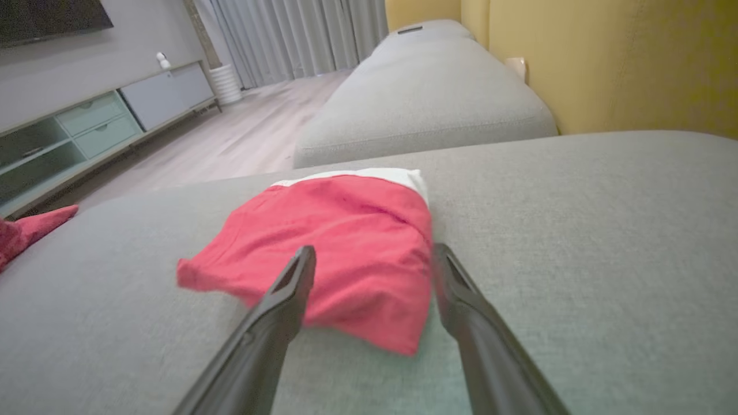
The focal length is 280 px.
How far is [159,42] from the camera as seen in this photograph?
103.00 inches

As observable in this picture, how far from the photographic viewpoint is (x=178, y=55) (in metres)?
2.809

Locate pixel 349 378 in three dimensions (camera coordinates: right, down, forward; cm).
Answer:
(-1.1, 8.7, 16.5)

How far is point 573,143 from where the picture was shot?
0.337m

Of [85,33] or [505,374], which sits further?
[85,33]

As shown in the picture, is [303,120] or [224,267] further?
[303,120]

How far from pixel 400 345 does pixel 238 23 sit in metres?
4.392

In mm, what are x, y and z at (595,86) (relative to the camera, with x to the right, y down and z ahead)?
(369, -236, 447)

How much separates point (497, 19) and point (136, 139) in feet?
7.924

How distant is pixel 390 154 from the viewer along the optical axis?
0.581 m

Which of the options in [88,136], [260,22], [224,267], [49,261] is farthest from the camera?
[260,22]

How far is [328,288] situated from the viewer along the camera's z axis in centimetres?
15.4

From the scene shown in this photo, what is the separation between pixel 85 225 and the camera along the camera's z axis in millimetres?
432

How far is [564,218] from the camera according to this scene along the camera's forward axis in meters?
0.229

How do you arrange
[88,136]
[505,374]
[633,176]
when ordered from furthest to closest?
1. [88,136]
2. [633,176]
3. [505,374]

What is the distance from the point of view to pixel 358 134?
59.5cm

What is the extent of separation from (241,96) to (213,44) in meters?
0.607

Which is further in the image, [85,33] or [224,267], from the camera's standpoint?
[85,33]

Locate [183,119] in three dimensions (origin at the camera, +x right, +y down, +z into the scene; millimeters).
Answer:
(-1950, -1171, 2934)

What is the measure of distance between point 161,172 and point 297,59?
2496 millimetres

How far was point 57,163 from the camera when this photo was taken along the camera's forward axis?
1648 millimetres

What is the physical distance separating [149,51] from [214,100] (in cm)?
65.2

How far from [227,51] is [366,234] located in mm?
4404
